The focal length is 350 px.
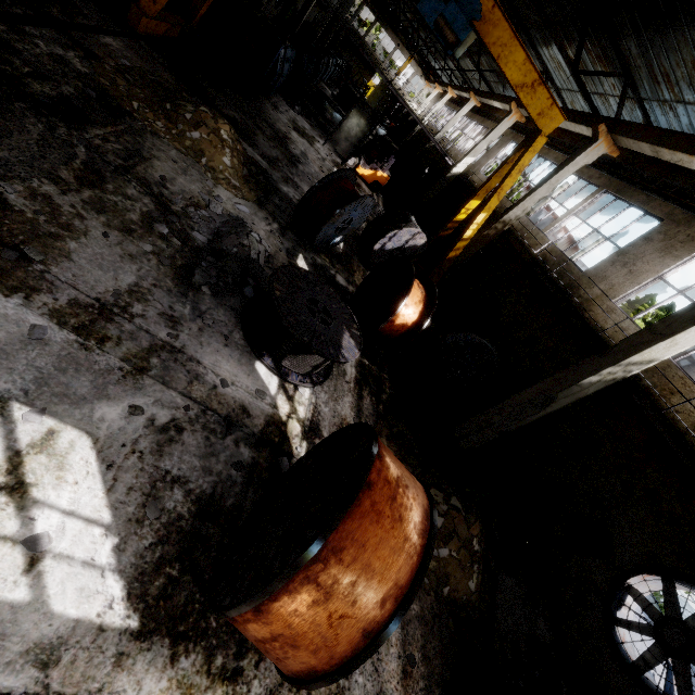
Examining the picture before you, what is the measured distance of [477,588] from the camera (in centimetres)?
597

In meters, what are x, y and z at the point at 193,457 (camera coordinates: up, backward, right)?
(-1.28, -4.04, -1.78)

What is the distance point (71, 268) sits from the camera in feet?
14.0

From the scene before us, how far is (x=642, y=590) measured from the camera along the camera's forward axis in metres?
7.28

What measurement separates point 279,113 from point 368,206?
9341 mm

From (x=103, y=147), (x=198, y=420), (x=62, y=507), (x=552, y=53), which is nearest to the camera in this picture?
(x=62, y=507)

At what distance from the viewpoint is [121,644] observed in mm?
2781

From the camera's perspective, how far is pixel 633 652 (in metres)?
6.96

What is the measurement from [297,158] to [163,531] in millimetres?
13225

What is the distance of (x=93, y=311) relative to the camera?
13.7 ft

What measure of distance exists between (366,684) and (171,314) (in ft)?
17.1

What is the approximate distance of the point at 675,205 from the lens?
1113 cm

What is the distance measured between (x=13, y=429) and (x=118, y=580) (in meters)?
1.61

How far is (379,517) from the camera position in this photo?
8.89 feet

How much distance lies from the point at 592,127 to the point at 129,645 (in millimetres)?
15967

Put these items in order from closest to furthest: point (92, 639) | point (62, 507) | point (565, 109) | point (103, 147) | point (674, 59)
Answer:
point (92, 639)
point (62, 507)
point (103, 147)
point (674, 59)
point (565, 109)

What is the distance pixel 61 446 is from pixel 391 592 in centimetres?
318

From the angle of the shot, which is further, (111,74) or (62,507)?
(111,74)

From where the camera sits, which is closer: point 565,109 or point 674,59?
point 674,59

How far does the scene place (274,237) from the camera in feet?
27.6

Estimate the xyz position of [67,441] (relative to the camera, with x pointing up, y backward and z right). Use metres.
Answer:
(-0.89, -3.28, -2.64)

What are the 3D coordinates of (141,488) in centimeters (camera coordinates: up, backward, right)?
(-141, -349, -207)

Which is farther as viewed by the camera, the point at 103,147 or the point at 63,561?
the point at 103,147
